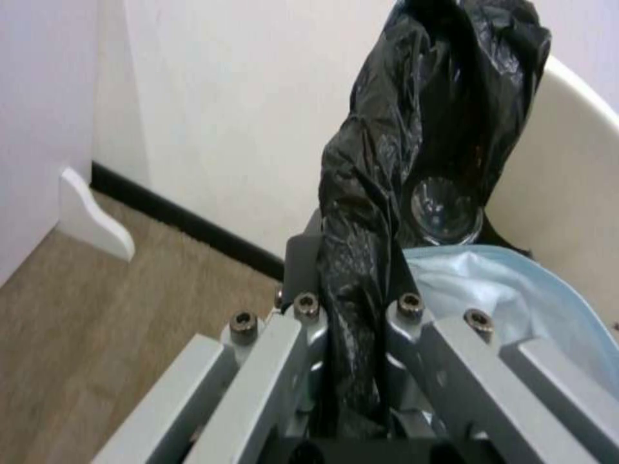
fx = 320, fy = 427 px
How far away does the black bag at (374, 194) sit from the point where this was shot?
10.1 cm

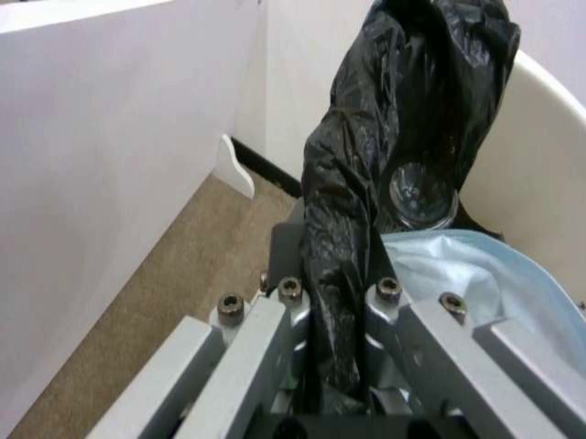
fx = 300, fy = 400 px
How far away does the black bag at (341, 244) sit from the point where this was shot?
9.5 cm

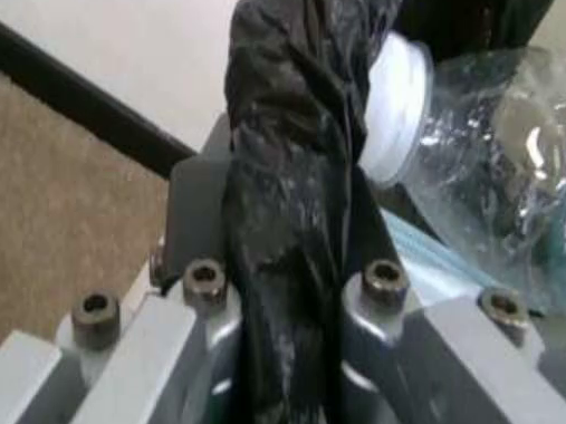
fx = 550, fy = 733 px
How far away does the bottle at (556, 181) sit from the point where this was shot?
15.6 cm

